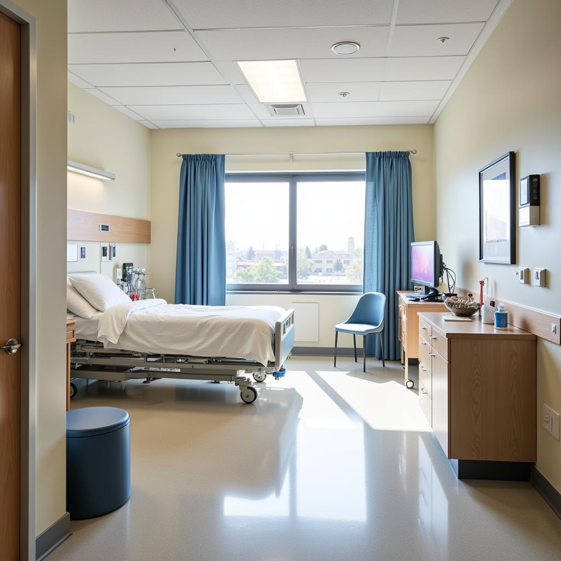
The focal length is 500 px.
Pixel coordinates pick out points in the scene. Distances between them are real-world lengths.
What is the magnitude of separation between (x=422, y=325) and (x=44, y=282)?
273 cm

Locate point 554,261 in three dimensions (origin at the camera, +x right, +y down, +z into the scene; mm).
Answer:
(1415, -101, 2596)

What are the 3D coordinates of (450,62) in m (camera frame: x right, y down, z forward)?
(1.41, -1.82, 4.18)

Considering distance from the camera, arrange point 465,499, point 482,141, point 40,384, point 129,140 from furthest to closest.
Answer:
point 129,140 > point 482,141 > point 465,499 > point 40,384

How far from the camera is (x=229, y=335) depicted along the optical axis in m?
4.23

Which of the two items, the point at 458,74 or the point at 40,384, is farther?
the point at 458,74

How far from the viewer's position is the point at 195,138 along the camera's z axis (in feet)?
21.2

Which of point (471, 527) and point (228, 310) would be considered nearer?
point (471, 527)

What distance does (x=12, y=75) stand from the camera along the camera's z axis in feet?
6.50

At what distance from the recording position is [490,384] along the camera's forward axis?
2.85 metres

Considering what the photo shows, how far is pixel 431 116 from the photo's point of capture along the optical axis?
5.79m

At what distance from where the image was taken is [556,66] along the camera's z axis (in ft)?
8.38

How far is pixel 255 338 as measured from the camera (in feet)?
13.7

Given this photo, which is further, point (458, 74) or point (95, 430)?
point (458, 74)

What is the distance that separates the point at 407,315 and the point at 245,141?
315 cm

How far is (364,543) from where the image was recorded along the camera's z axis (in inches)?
88.8

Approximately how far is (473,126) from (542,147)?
1586 mm

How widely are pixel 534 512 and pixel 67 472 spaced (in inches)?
91.6

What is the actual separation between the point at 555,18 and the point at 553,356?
1.73m

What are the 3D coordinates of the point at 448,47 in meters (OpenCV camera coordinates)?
(1.30, -1.80, 3.88)

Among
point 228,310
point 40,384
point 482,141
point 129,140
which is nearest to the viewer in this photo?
point 40,384

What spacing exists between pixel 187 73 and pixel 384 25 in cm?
184

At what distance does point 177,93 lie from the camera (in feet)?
16.5
